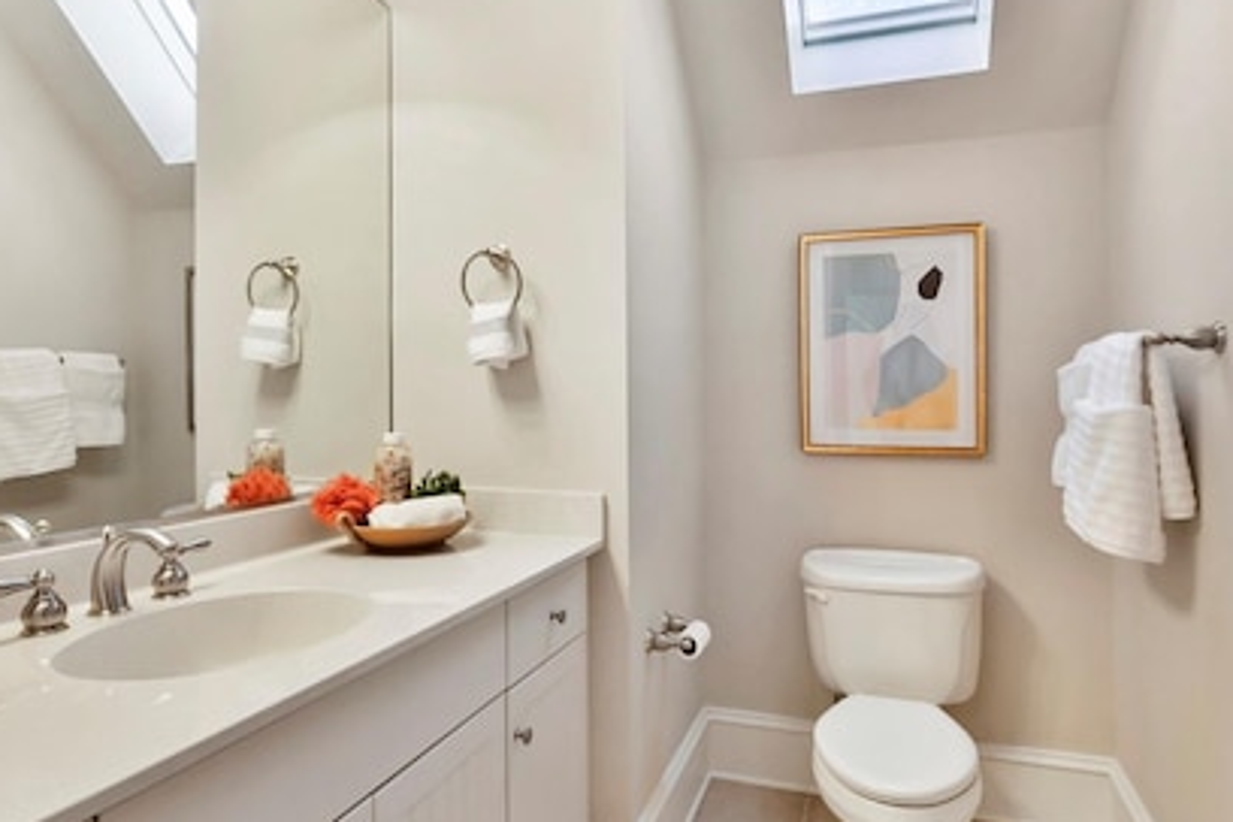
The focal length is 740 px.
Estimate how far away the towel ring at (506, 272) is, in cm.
169.9
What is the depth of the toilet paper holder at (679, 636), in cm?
177.0
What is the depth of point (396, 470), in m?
1.604
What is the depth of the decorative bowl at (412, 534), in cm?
147.9
